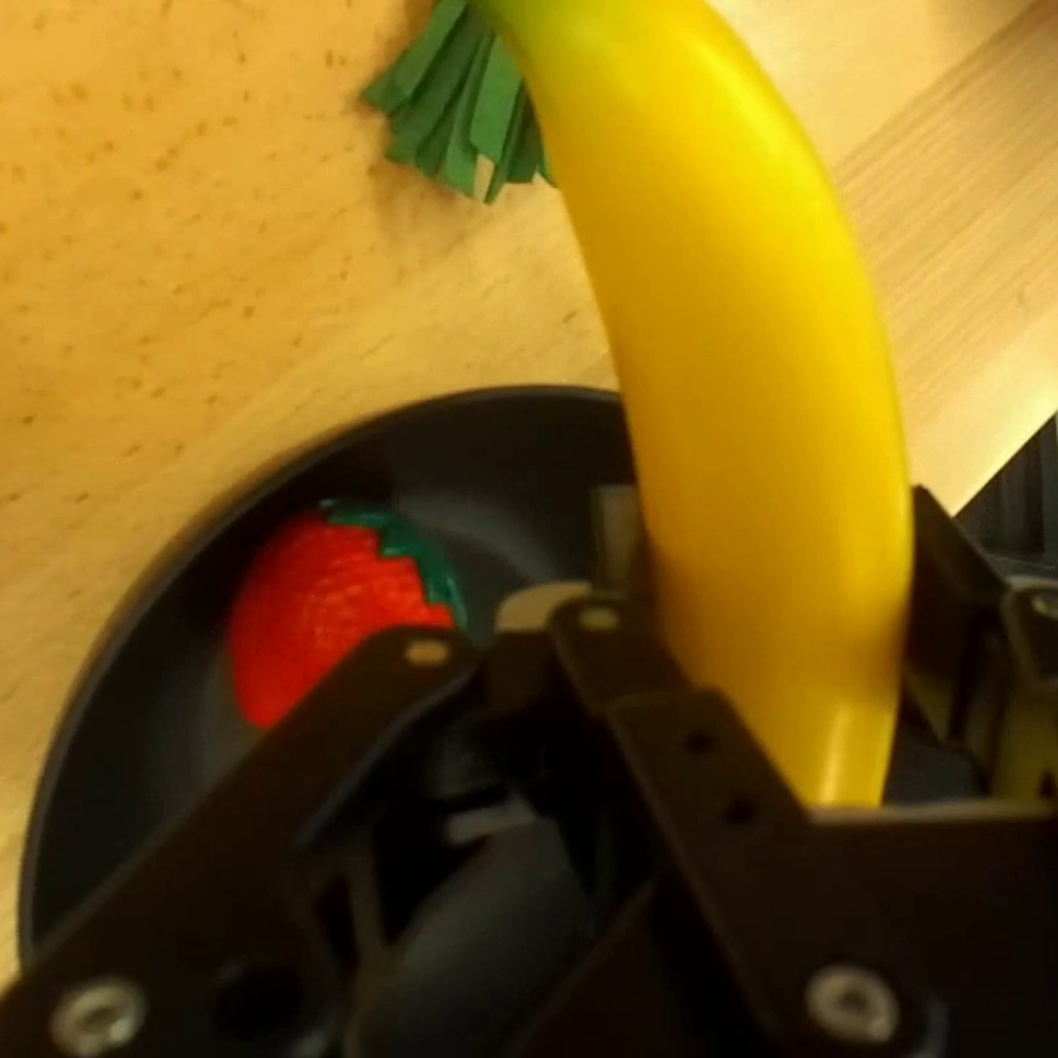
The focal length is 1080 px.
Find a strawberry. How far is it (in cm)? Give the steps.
Location: (350, 575)
Edges: (230, 650), (433, 544)
Size in the image = √((433 - 230)² + (650 - 544)²) = 229 px
True size ≈ 4.6 cm
Distance from the camera = focal length × true size / size in the image = 1080 × 4.6 / 229 = 21.7 cm
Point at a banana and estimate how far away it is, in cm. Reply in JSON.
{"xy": [735, 303], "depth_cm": 13.0}
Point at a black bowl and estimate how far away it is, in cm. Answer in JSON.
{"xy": [487, 460], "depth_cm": 24.0}
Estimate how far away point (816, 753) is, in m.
0.14
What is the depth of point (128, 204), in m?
0.21
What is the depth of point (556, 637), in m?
0.12
